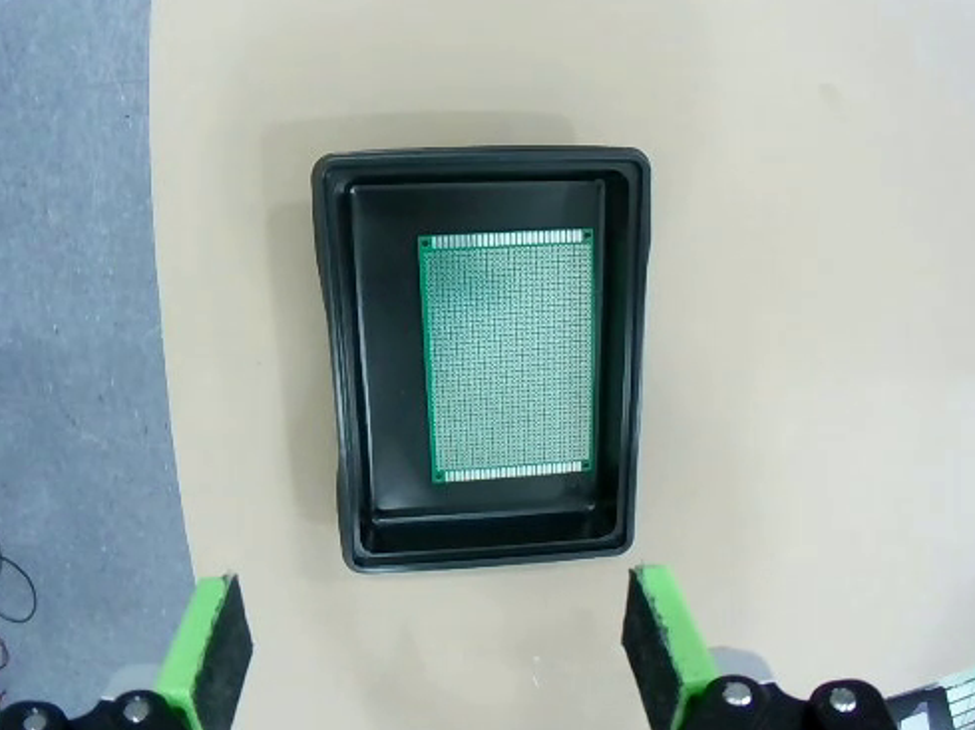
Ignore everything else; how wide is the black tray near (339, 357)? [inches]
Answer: 5.1 inches or so.
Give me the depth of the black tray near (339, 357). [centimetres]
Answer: I'd say 29.3 centimetres.
